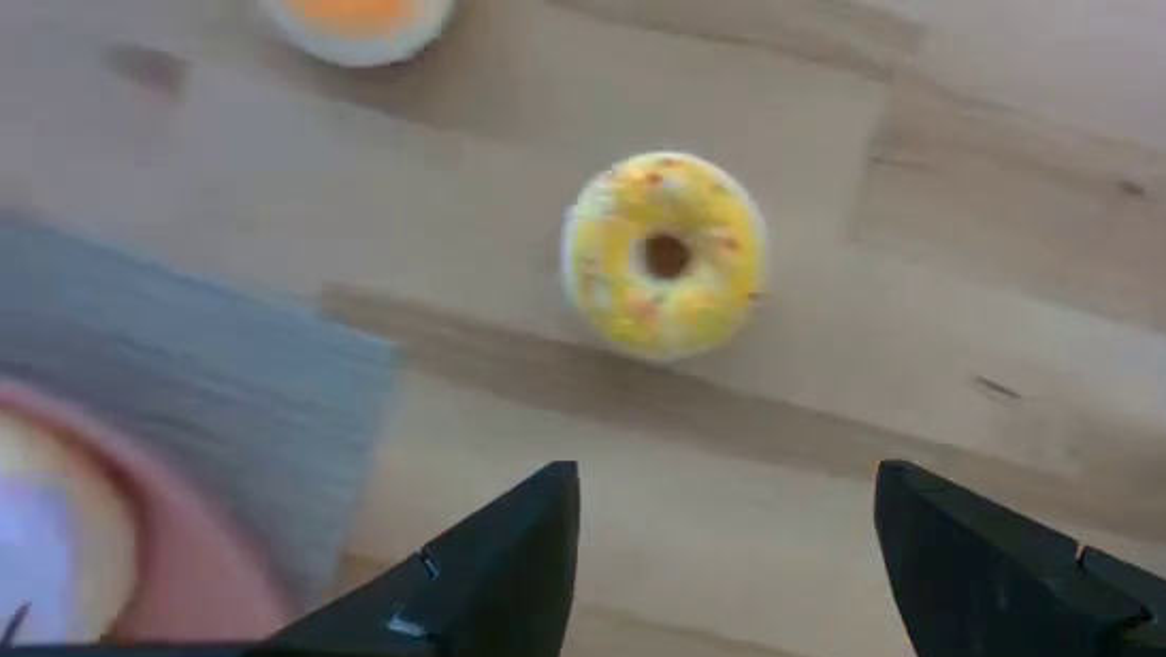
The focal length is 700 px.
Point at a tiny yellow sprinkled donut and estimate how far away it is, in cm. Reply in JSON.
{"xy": [664, 235], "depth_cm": 17.1}
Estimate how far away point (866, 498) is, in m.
0.19
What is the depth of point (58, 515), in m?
0.16
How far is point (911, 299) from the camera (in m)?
0.18
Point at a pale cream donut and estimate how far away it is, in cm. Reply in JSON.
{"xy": [67, 515], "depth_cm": 15.9}
